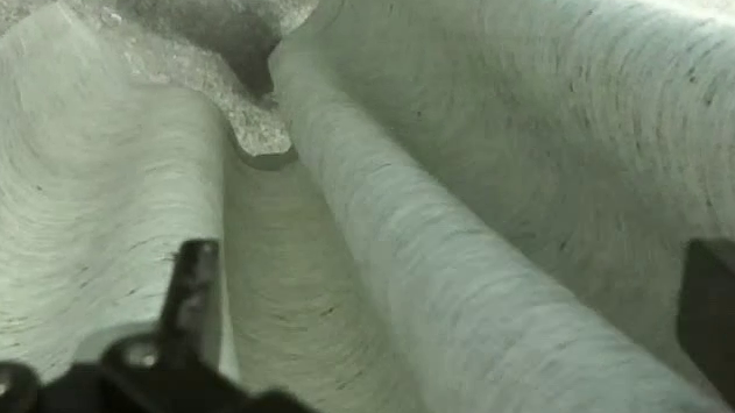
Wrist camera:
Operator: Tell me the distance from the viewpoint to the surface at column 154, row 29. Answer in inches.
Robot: 47.9
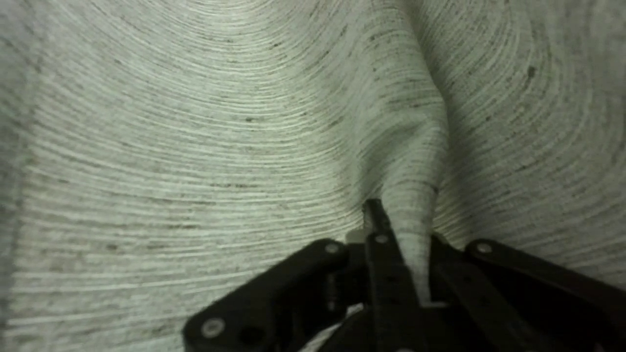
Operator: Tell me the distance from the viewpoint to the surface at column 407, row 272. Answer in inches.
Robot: 4.0
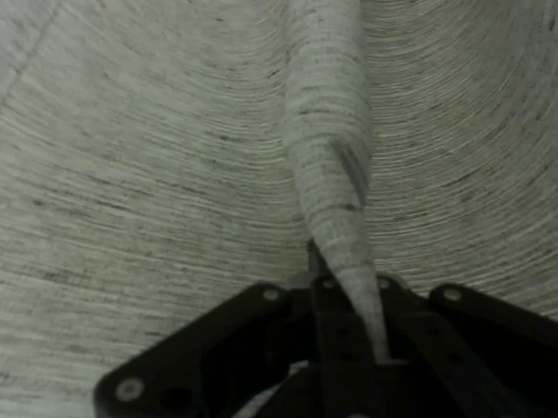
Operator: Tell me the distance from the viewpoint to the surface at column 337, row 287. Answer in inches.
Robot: 5.0
